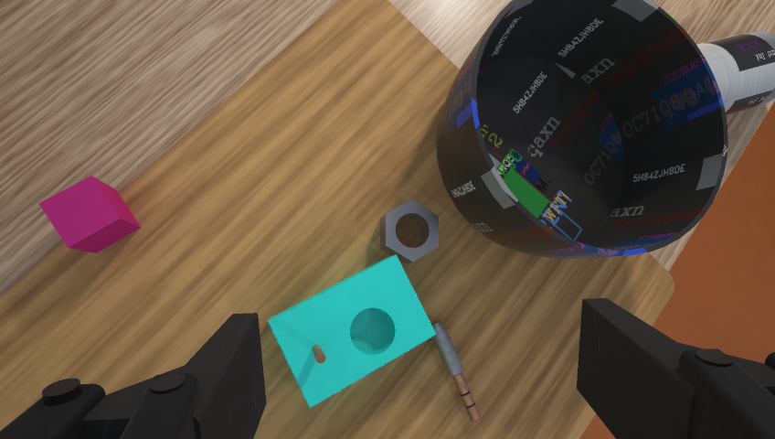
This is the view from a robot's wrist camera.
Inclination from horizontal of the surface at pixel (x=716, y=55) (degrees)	23°
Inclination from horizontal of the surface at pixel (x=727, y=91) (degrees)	31°
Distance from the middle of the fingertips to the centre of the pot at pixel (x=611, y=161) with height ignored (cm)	16.9 cm
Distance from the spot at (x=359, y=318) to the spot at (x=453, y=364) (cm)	6.4 cm
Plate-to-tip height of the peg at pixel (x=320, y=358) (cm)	3.4 cm
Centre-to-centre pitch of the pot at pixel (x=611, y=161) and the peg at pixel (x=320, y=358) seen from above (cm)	19.0 cm
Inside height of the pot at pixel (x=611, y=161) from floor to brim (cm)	7.0 cm
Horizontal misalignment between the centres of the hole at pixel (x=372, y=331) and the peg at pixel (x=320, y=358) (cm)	3.0 cm
